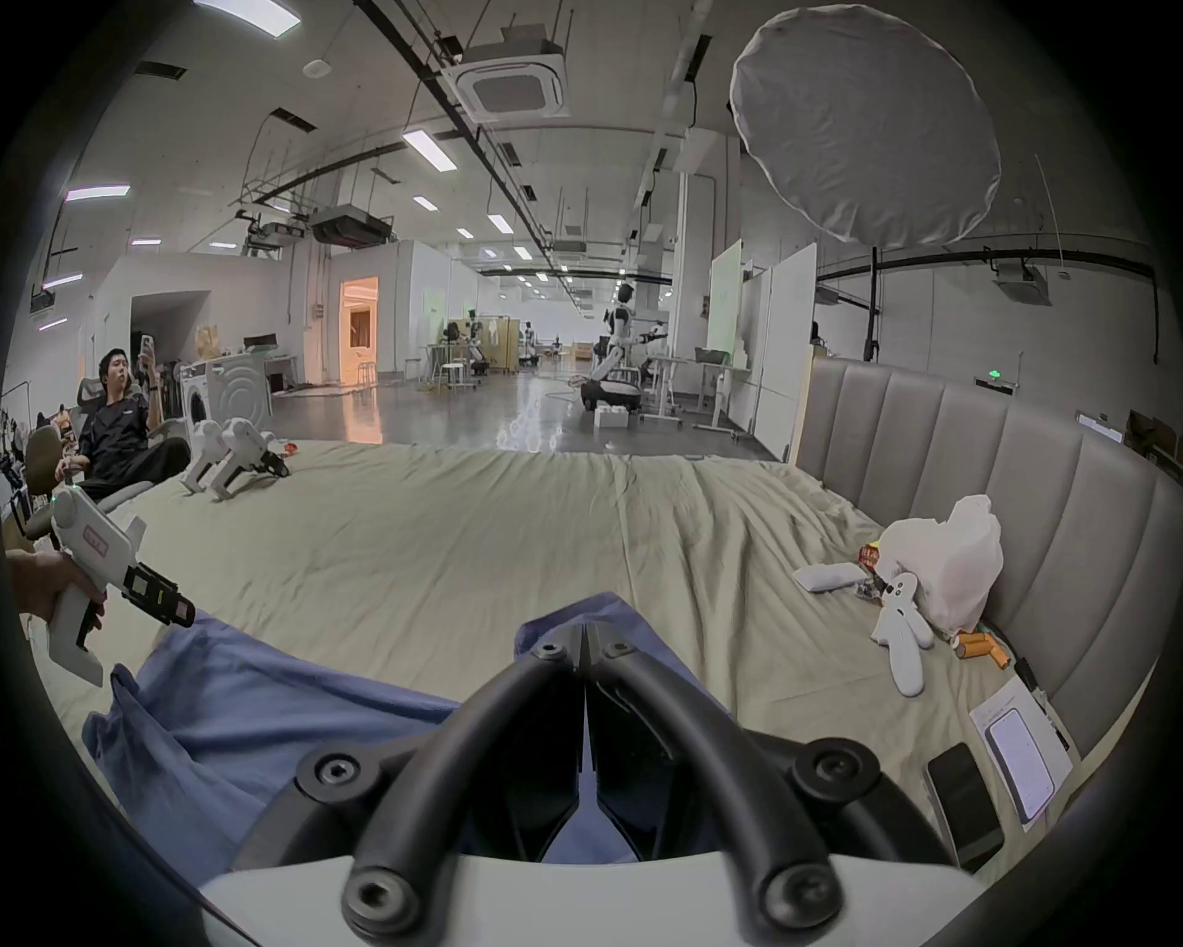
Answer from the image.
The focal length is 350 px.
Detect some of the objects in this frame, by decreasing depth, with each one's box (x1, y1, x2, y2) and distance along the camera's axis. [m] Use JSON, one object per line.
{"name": "ceiling air conditioner", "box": [309, 205, 392, 249], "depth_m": 4.176}
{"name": "white board", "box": [706, 240, 742, 354], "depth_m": 3.367}
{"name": "white board", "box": [727, 270, 771, 432], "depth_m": 3.134}
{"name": "white board", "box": [754, 244, 816, 459], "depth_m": 2.459}

